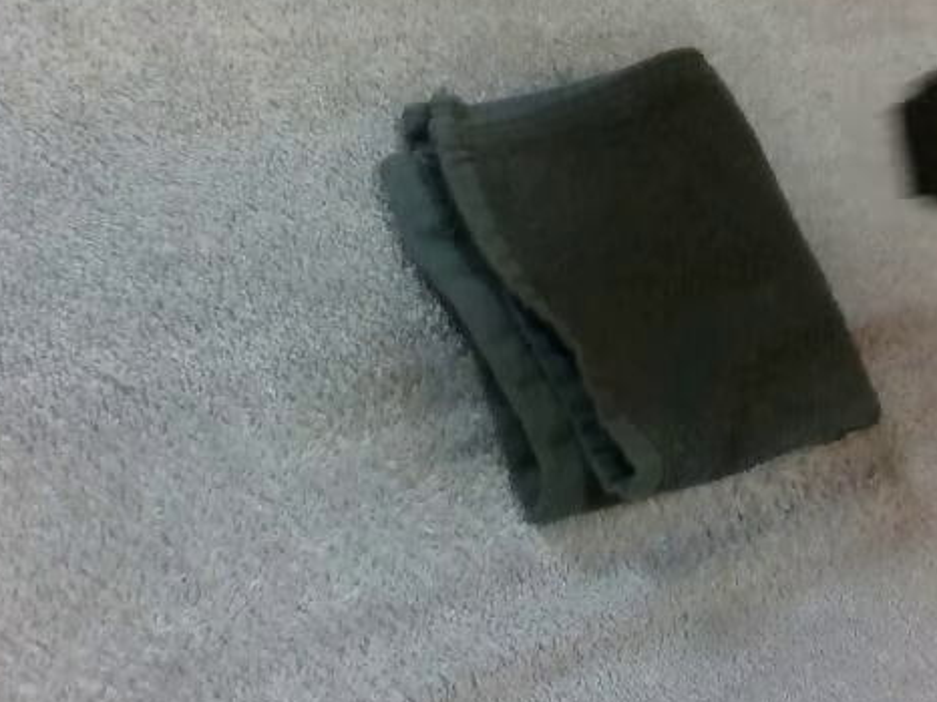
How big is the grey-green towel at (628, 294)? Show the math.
Actual size ≈ 13.4 cm
Endpoints: (538, 93), (711, 478)
Size in pixels = √((711 − 538)² + (478 − 93)²) = 422 px
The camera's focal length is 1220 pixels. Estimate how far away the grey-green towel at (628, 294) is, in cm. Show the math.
Depth = focal length × actual size / size in pixels = 1220 × 13.4 / 422 = 38.7 cm
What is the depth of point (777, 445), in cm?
39.8
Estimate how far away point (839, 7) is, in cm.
50.1
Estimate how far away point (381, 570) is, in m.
0.316
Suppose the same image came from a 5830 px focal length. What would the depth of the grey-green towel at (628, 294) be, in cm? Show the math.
Depth = focal length × actual size / size in pixels = 5830 × 13.4 / 422 = 185.1 cm
